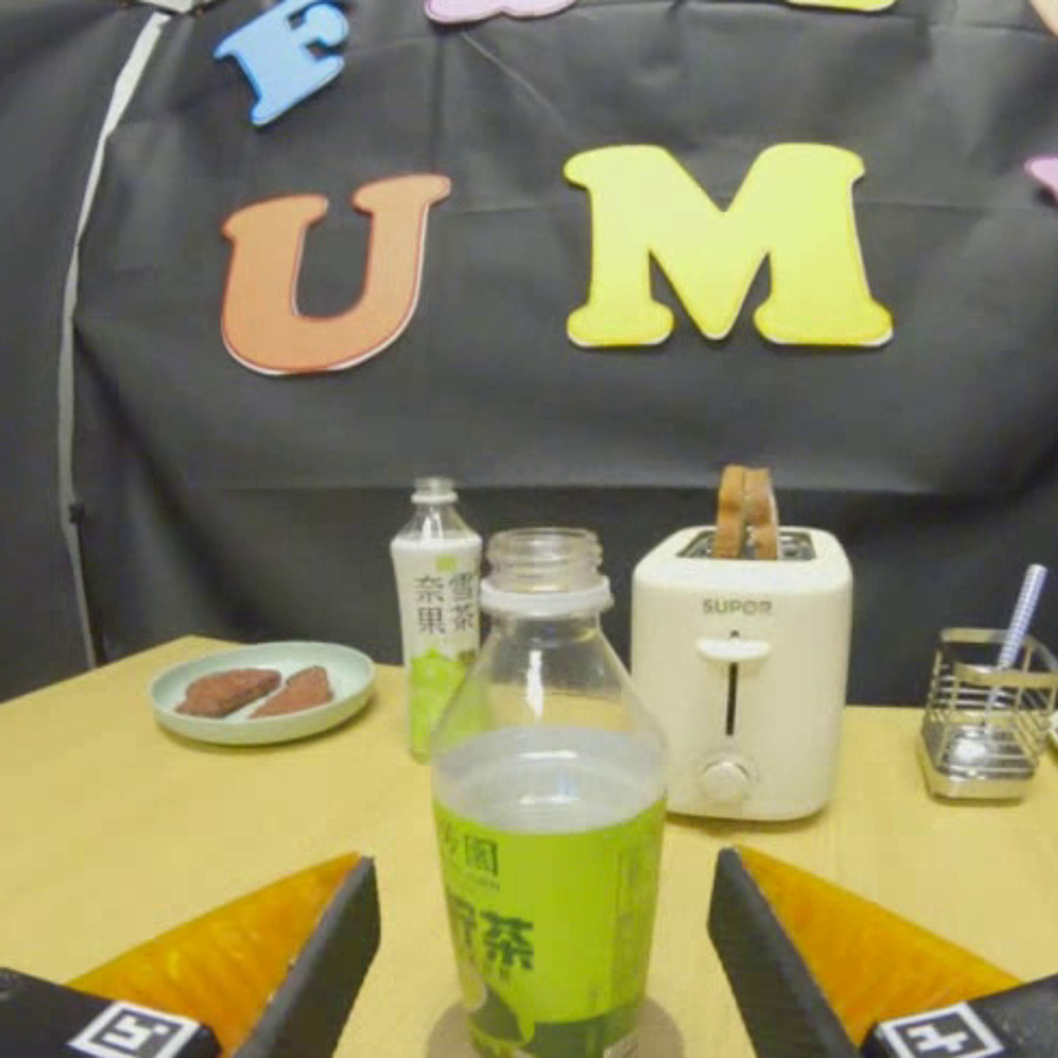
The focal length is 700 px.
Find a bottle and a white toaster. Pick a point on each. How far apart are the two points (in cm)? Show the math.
Bottle: at (548, 784), depth ≈ 15.7 cm
White toaster: at (741, 622), depth ≈ 37.9 cm
Difference in the image plane ≈ 11.0 cm
Depth difference = 37.9 - 15.7 = 22.2 cm
Distance = sqrt(difference in the image plane^2 + depth difference^2) = sqrt(11.0^2 + 22.2^2) = 24.8 cm
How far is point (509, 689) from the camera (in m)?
0.169
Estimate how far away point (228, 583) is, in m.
0.838
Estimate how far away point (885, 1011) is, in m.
0.078
